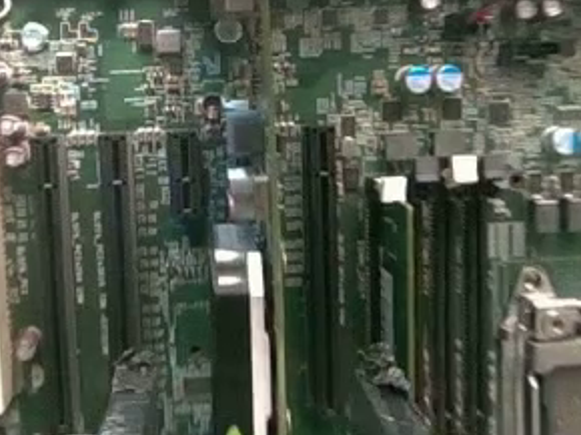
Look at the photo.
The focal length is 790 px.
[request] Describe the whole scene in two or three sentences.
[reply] Green circuit board fills most of the view, with long dark slots running vertically and many small electronic components near the top. A green module with a white latch at its top sits among the slots right of centre, and a silvery metal bracket is at the lower right. Dark, rough-tipped shapes, probably the gripper's fingers, reach in from the bottom edge.
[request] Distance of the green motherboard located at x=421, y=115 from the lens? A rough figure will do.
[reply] 246 millimetres.
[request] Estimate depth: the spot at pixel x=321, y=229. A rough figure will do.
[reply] 245 millimetres.
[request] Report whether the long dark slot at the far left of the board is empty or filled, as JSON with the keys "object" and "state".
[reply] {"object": "far-left long dark slot", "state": "empty"}
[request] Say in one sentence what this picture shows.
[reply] The picture shows a close-up of green computer circuit boards with dark expansion and memory slots, capacitors and other small components.
